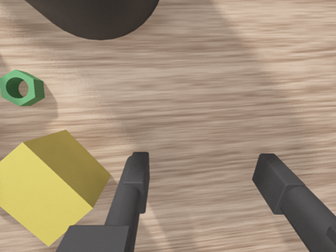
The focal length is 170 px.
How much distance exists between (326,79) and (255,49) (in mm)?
65

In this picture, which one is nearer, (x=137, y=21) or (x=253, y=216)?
(x=137, y=21)

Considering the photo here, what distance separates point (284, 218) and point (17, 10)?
251mm

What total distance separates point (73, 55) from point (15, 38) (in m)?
0.036

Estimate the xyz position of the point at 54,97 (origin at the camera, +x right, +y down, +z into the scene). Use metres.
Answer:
(-0.078, -0.020, 0.116)

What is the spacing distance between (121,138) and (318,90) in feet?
0.517

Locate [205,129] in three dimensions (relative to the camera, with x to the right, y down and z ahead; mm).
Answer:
(28, 3, 129)

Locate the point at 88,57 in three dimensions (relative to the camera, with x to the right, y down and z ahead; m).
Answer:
(-0.054, -0.046, 0.115)

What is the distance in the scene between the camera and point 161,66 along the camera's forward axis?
0.120m

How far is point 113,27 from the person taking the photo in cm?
10.0

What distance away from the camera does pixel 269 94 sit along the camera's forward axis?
5.15 inches

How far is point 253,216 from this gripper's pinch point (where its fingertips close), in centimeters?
7.1

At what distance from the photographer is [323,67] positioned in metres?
0.133

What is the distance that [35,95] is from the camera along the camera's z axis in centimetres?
10.6

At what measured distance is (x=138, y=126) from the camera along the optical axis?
4.89 inches

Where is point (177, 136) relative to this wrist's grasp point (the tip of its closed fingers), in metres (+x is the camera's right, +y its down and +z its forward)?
(-0.017, -0.021, 0.008)

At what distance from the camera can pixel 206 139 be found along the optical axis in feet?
0.428

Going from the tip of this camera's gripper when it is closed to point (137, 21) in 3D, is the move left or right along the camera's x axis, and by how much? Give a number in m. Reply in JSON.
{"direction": "left", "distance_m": 0.044}

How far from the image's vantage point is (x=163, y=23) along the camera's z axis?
0.384 feet

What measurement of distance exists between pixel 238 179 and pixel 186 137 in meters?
0.055

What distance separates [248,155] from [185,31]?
0.105 metres

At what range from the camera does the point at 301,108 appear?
5.32 inches

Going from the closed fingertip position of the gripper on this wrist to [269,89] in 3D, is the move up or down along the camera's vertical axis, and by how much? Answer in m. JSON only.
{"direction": "up", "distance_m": 0.057}

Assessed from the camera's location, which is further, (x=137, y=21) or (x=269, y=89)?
(x=269, y=89)
